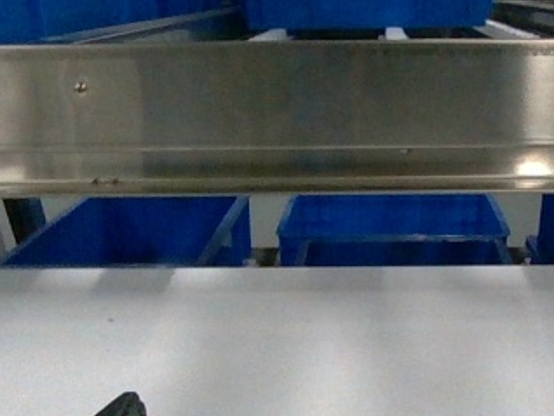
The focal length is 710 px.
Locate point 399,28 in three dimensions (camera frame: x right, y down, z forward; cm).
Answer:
(15.7, -22.9, 90.9)

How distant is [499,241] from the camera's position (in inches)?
45.23

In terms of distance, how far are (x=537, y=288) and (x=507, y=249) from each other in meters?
0.670

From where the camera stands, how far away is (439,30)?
928mm

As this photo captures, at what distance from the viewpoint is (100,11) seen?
0.728 metres

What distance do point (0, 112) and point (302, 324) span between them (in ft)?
0.771

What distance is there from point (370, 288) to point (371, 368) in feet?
0.309

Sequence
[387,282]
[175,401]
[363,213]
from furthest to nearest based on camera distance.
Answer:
[363,213]
[387,282]
[175,401]

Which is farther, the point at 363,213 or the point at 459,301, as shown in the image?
the point at 363,213

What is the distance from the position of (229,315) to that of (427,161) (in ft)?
0.575

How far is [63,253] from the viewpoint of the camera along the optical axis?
4.562 ft

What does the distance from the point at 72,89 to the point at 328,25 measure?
524mm

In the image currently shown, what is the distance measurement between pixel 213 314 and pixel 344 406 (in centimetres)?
13.5

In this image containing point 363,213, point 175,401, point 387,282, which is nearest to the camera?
point 175,401

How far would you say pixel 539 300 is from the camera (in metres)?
0.482

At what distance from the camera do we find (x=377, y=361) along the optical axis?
0.441 metres

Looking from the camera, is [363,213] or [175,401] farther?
[363,213]

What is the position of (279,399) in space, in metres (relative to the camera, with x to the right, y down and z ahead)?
(0.002, 0.114, 0.418)

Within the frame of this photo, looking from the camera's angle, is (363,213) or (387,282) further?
(363,213)

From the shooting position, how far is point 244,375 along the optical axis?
0.442m

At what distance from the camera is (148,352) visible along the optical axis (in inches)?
18.67

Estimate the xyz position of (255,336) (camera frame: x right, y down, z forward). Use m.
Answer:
(-0.014, 0.087, 0.479)

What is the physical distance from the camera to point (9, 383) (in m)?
0.460
